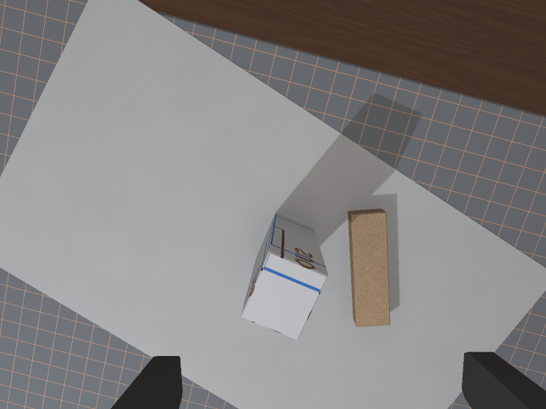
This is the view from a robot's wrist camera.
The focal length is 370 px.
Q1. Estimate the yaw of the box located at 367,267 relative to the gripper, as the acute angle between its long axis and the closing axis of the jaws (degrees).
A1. Around 87°.

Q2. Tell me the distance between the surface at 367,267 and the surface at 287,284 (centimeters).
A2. Around 11.9 cm.

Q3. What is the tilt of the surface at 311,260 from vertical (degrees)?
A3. Around 0°.

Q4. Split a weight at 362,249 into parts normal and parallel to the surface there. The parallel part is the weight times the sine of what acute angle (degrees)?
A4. Around 0°.

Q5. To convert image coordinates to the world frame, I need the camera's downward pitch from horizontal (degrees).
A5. Around 80°.

